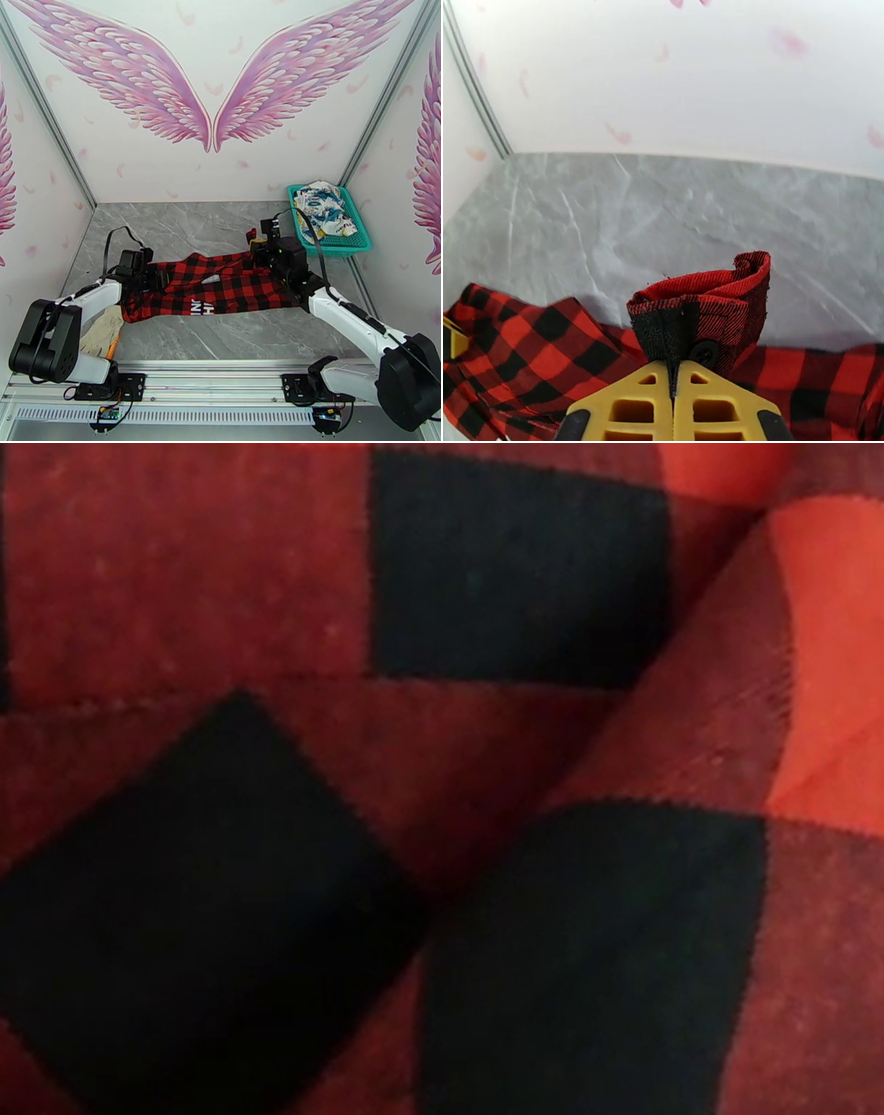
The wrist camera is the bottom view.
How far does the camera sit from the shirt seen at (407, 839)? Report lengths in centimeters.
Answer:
11.9cm
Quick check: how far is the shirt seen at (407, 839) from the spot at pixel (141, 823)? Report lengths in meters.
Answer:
0.028m
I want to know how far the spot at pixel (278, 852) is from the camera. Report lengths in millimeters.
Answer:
112mm
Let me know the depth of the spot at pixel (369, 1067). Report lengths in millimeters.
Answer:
107mm
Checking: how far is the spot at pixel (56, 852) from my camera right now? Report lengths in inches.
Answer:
4.0in
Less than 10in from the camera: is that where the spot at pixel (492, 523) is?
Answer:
yes
